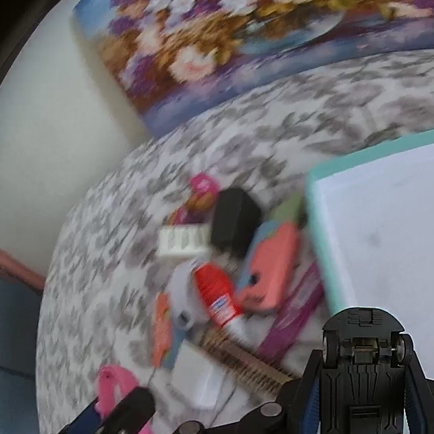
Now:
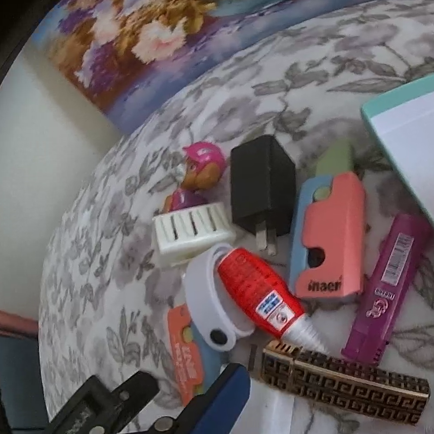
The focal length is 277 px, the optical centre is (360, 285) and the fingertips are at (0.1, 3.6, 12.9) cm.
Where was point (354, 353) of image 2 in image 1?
[264, 349]
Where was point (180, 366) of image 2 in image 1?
[157, 335]
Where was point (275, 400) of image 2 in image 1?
[208, 367]
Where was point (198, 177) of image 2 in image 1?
[197, 202]
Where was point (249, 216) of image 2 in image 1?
[219, 242]
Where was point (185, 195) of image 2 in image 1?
[187, 213]
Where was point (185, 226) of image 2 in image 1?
[180, 239]
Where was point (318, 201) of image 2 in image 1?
[267, 239]
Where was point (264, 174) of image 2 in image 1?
[235, 215]
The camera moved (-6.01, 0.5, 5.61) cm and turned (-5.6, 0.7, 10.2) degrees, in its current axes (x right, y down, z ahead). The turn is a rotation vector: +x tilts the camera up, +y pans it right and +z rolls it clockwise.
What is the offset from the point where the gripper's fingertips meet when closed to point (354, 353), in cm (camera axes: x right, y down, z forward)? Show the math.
In image 1: (264, 349)
Lens distortion: small
Corrected for the turn = (264, 349) rotated by (5.6, -0.7, -10.2) degrees = (272, 337)
Shift in x = 272 - 354 = -82 px
Pixels from centre = 272 - 360 = -88 px
Depth = (focal length × move right - pixels from centre × move ahead) / shift = (277 × (-6.01) - (-88) × 5.61) / (-82) = (-1664.77 - (-493.68)) / (-82) = -1171.09 / (-82) = 14.3 cm
Right of the camera = (x - centre x) × depth / focal length = (354 - 360) × 14.3 / 277 = -0.3 cm
Down from the camera = (y - centre y) × depth / focal length = (353 - 285) × 14.3 / 277 = 3.5 cm
Offset = (right, down, depth) - fingertips = (-0.3, 3.5, 14.3) - (0.1, 3.6, 12.9) = (-0.4, -0.1, 1.4) cm
Between the fingers? maybe
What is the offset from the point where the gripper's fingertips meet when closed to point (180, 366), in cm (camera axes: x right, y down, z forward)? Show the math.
In image 1: (157, 335)
Lens distortion: too large to triangulate
Depth by eye ≈ 14.5 cm
Right of the camera ≈ -11.6 cm
Down from the camera ≈ 5.2 cm
Offset = (right, down, depth) - fingertips = (-11.6, 5.2, 14.5) - (0.1, 3.6, 12.9) = (-11.7, 1.6, 1.6) cm
Between the fingers? no
